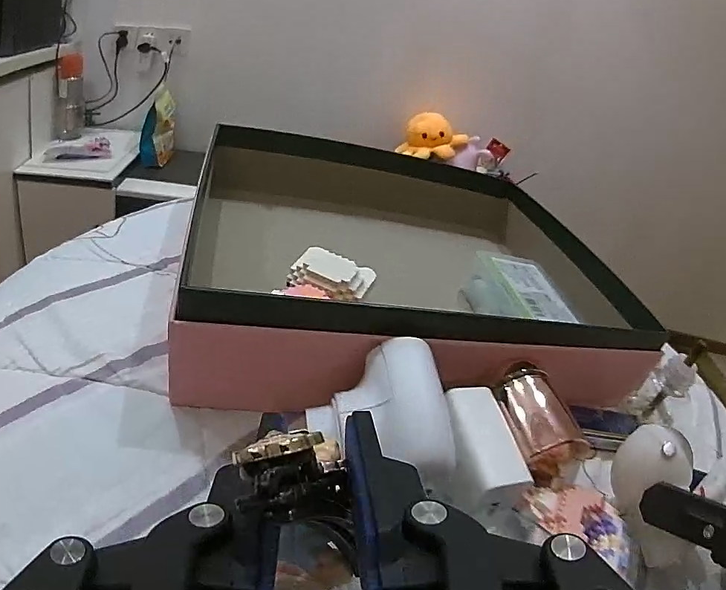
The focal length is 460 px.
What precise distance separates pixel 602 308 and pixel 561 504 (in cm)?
18.3

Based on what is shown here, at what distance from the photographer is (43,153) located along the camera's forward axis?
99.3 cm

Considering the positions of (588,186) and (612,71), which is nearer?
(612,71)

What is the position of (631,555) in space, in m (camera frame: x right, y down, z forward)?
(0.125, 0.114, 0.156)

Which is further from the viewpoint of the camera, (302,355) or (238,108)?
(238,108)

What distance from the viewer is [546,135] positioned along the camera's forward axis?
4.797ft

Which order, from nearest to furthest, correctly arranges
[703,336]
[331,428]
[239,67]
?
[331,428] < [239,67] < [703,336]

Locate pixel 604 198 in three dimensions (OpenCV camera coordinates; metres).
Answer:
(0.974, -0.384, 1.627)

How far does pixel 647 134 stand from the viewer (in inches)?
58.42

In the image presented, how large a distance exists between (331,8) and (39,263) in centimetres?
124.7

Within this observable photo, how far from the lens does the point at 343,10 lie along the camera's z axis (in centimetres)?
116.3

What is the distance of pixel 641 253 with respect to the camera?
179.7 cm

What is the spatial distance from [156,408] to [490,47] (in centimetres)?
146.8

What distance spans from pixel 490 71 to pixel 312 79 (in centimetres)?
57.0

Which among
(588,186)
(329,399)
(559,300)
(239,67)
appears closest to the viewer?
(329,399)

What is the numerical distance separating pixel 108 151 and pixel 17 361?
1.097 metres

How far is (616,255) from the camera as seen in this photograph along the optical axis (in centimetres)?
178.7

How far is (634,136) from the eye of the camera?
1.485 meters

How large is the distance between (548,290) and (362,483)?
24.2 cm

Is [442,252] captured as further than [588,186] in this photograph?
No

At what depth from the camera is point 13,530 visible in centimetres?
10.4

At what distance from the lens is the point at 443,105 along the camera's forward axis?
1.369m

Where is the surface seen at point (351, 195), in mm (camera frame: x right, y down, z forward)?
(-9, -87, 392)
